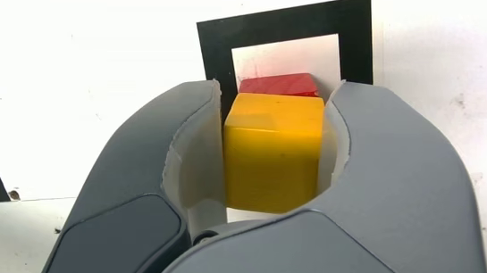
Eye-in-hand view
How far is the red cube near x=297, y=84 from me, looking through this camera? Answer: Roughly 18.8 centimetres
